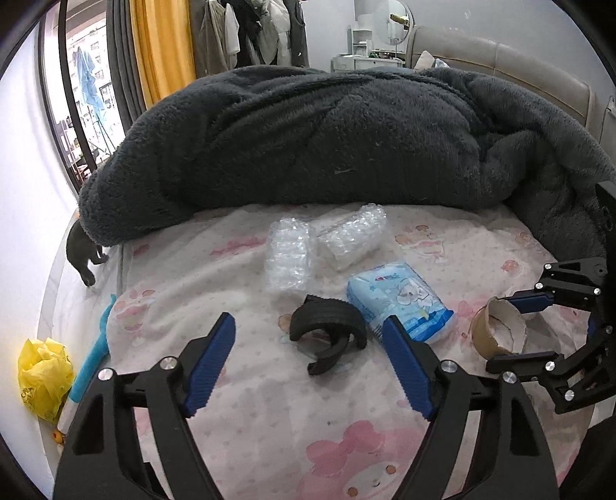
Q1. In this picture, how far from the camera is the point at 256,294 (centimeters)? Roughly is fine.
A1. 17 centimeters

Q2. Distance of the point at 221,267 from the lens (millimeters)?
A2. 186 millimeters

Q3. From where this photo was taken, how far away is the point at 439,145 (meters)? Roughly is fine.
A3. 0.21 meters

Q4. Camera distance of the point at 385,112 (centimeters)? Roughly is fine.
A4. 21 centimeters

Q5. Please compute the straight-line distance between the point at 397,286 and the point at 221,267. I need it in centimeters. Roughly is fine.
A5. 14 centimeters

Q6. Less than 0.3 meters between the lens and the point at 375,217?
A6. yes

